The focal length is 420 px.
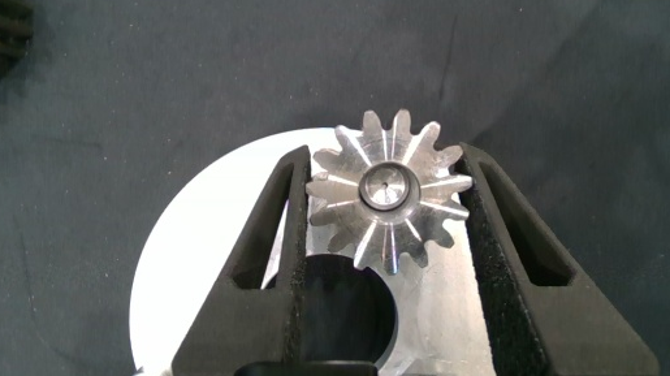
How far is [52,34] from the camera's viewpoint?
149 millimetres

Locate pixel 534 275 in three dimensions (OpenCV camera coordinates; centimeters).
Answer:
(4.2, 1.8, 8.8)

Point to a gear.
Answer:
[390, 191]

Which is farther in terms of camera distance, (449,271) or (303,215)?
(449,271)

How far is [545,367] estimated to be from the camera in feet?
0.213

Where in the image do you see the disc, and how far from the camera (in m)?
[202,225], 0.146 m

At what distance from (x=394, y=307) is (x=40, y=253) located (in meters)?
0.130

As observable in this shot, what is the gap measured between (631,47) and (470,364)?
12.9cm

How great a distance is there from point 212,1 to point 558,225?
0.149 metres

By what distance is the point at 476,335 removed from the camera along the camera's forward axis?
151 millimetres

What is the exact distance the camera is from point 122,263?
15.5cm

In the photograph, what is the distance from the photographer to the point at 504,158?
6.01 inches

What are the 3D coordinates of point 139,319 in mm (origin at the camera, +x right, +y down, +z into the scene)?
(-67, 45, 147)

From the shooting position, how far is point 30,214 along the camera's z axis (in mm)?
154

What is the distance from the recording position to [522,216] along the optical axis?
9.2cm

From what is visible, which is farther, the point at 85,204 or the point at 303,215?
the point at 85,204

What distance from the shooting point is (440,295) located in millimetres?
150

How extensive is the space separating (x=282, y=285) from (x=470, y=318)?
99mm

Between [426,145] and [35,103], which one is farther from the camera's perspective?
[35,103]
